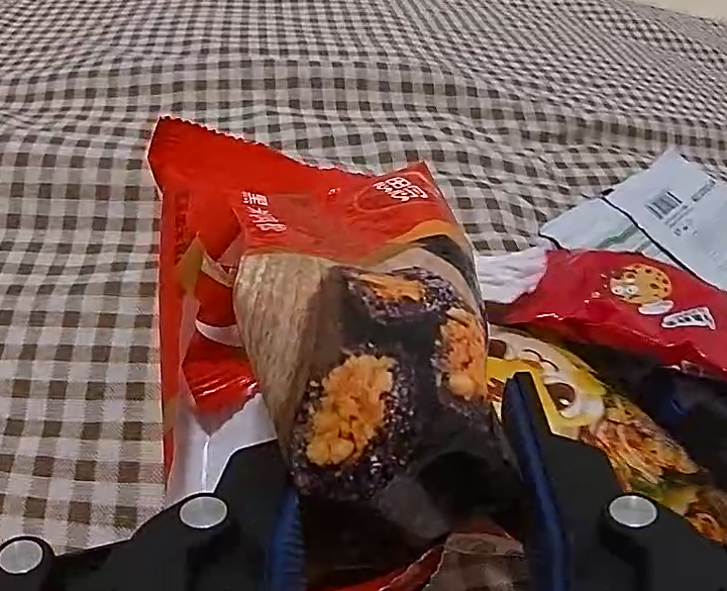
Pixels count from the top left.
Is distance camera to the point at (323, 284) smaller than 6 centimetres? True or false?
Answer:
false
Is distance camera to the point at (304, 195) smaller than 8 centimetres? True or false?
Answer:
false
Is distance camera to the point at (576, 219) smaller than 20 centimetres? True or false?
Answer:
false
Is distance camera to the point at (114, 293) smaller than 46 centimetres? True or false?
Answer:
true
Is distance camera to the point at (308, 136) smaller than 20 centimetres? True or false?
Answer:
false
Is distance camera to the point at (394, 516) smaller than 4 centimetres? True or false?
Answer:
false
